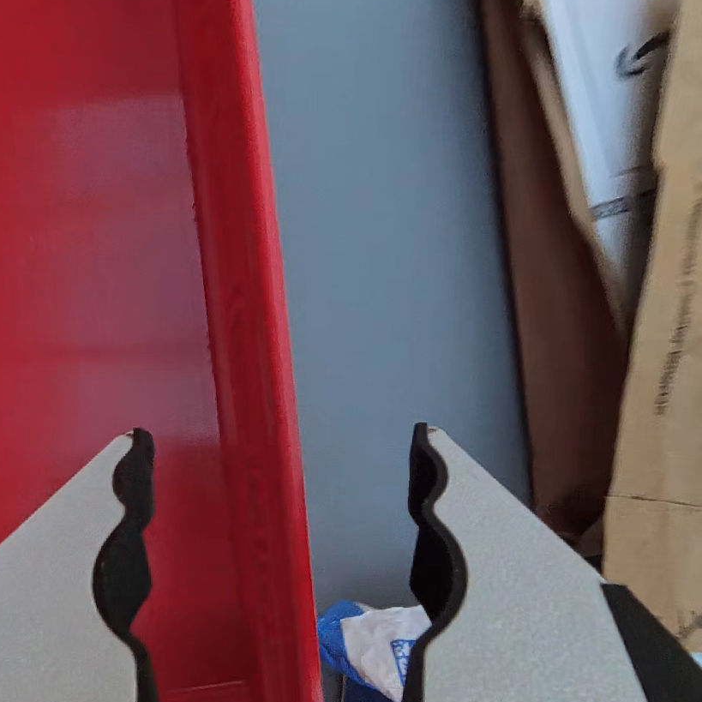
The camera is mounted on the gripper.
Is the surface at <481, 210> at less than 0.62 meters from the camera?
Yes
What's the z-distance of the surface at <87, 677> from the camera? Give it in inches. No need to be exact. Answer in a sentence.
In this image, the depth of the surface at <87, 677> is roughly 3 inches.
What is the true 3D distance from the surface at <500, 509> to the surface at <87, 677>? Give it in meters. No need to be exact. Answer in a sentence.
distance from the surface at <500, 509> to the surface at <87, 677> is roughly 0.07 meters
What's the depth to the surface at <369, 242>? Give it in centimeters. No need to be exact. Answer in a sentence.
The surface at <369, 242> sits 28 centimeters from the camera.
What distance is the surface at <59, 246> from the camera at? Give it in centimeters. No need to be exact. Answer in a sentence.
Seen from the camera, the surface at <59, 246> lies at a depth of 26 centimeters.
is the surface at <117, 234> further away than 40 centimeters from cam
No
